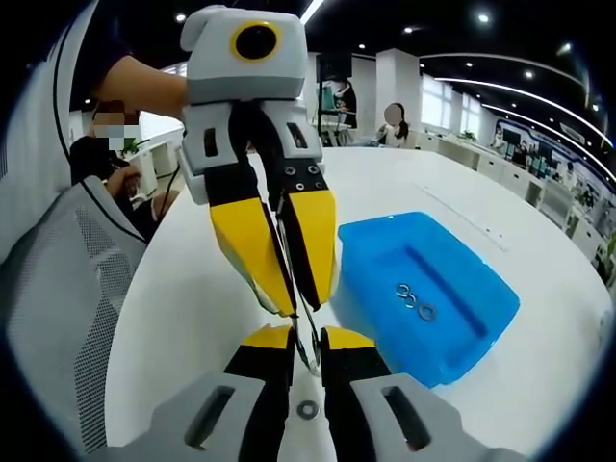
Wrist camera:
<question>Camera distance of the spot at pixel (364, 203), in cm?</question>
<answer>Somewhere near 36.0 cm.</answer>
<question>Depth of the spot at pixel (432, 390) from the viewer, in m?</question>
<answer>Close to 0.102 m.</answer>
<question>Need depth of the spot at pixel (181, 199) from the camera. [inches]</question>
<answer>Roughly 15.6 in.</answer>
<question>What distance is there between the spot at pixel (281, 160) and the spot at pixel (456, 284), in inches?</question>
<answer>About 8.4 in.</answer>
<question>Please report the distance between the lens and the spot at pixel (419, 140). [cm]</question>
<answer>Looks like 278.1 cm.</answer>
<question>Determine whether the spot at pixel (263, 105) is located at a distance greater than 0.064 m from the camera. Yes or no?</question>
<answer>yes</answer>
